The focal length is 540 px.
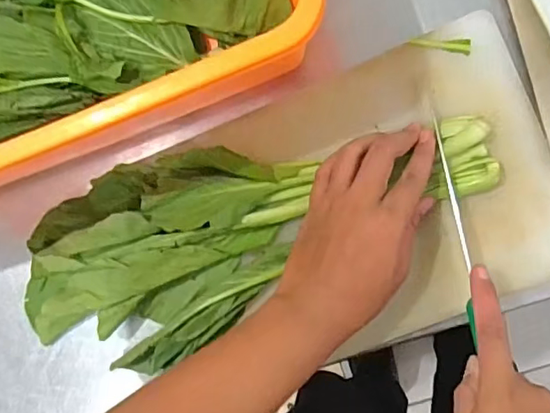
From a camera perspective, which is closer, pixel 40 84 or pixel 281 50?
pixel 281 50

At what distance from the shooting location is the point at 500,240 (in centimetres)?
44.1

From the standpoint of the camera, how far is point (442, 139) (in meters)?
0.432

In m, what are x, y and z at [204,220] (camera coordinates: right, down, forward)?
(-0.059, 0.011, 0.457)

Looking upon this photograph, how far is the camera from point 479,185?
43.2 cm

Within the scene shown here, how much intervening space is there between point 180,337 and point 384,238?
197 mm

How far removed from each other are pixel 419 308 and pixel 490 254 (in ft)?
0.245

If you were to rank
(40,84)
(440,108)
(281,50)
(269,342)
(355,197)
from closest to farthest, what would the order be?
(281,50)
(269,342)
(355,197)
(440,108)
(40,84)

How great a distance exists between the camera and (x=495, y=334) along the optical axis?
38.4 centimetres

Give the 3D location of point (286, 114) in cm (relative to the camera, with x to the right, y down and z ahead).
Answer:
(1.0, -8.2, 48.2)

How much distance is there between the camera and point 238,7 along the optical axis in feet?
1.486

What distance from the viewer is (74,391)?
1.710 feet

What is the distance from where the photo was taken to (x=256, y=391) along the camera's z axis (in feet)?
1.173

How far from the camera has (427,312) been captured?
0.449 meters

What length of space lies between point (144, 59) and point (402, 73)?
221 mm

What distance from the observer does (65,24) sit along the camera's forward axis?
46.3cm

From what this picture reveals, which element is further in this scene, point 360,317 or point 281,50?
point 360,317

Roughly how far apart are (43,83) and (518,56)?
41.3 cm

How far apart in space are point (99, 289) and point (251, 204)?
155mm

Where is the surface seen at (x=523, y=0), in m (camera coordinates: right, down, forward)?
(0.202, -0.168, 0.431)

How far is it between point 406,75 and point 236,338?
25.9cm

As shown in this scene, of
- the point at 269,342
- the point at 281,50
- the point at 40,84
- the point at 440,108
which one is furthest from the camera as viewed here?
the point at 40,84

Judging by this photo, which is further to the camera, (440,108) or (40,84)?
(40,84)
